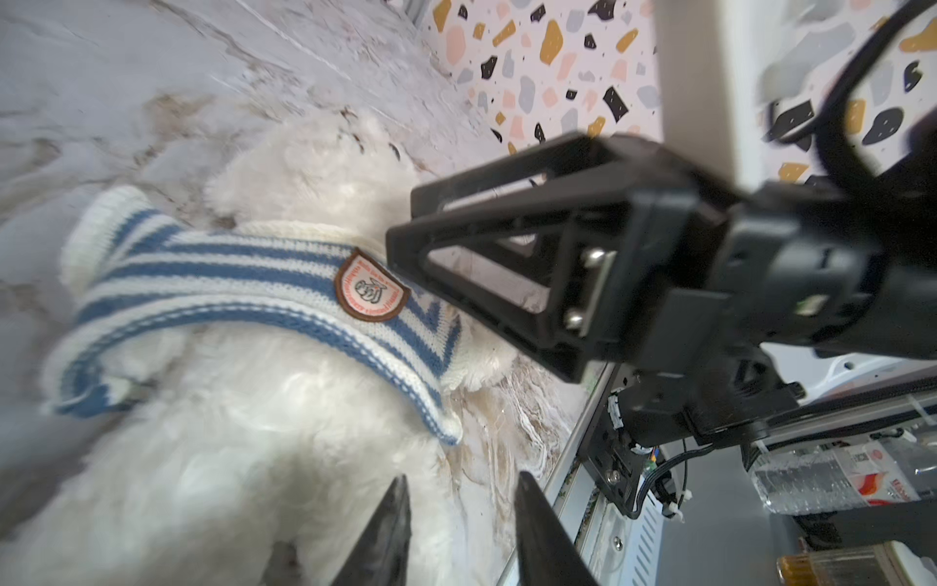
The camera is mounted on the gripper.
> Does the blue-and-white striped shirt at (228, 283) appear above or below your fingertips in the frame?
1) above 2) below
1
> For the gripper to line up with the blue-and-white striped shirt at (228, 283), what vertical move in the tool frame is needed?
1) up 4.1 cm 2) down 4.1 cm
1
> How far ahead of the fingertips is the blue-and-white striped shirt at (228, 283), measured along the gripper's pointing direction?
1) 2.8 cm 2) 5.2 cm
2
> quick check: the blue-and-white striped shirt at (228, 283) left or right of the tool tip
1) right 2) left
2
